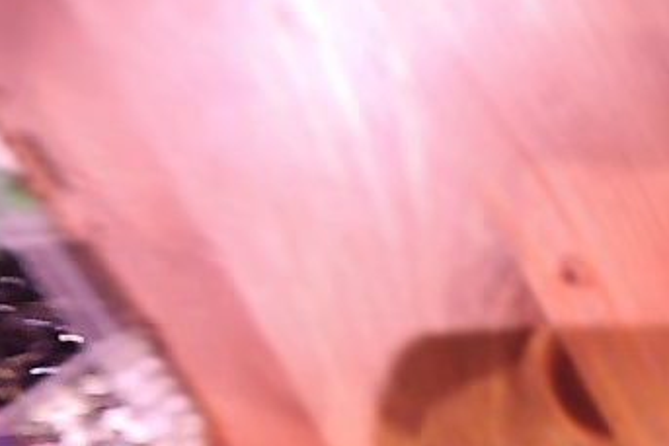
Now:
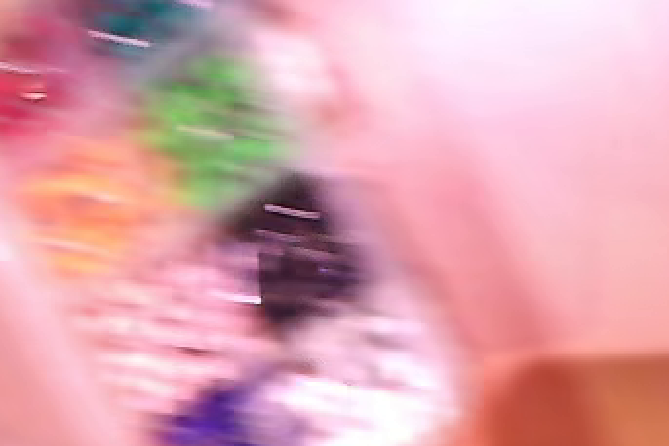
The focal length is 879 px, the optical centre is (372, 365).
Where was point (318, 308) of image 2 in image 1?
[37, 375]
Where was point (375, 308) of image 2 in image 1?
[95, 368]
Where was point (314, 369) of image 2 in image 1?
[42, 436]
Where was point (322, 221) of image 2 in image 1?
[30, 288]
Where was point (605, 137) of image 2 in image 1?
[294, 181]
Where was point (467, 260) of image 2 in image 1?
[185, 310]
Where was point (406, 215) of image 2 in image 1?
[121, 273]
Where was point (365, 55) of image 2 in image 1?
[59, 123]
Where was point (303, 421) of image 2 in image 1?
out of view
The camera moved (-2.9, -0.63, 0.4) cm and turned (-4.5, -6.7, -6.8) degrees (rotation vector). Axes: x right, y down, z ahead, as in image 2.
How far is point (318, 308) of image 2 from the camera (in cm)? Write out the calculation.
In image 1: (37, 375)
Lens distortion: small
Corrected for the turn = (37, 375) rotated by (4.5, 6.7, 6.8) degrees = (154, 274)
Shift in x = 154 - 318 = -164 px
Pixels from centre = 154 - 372 = -218 px
Depth = (focal length * move right - pixels from centre * move ahead) / shift = (879 * (-2.9) - (-218) * 0.4) / (-164) = (-2549.1 - (-87.2)) / (-164) = -2461.9 / (-164) = 15.0 cm
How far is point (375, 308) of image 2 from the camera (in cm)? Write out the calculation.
In image 1: (95, 368)
Lens distortion: small
Corrected for the turn = (95, 368) rotated by (4.5, 6.7, 6.8) degrees = (209, 274)
Shift in x = 209 - 375 = -166 px
Pixels from centre = 209 - 372 = -163 px
Depth = (focal length * move right - pixels from centre * move ahead) / shift = (879 * (-2.9) - (-163) * 0.4) / (-166) = (-2549.1 - (-65.2)) / (-166) = -2483.9 / (-166) = 15.0 cm
